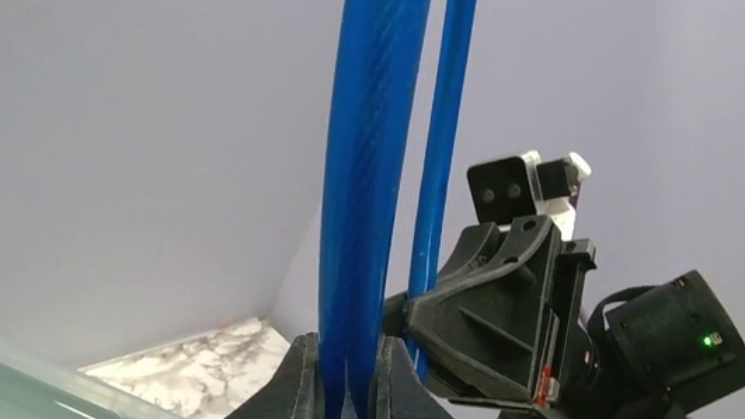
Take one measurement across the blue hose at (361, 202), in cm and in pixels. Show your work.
Real size ≈ 1.3 cm
Edges: (322, 197), (395, 207)
Size in the image = √((395 − 322)² + (207 − 197)²) = 74 px
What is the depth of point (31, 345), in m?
0.660
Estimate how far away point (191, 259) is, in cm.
79.4
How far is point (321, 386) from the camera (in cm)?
11.0
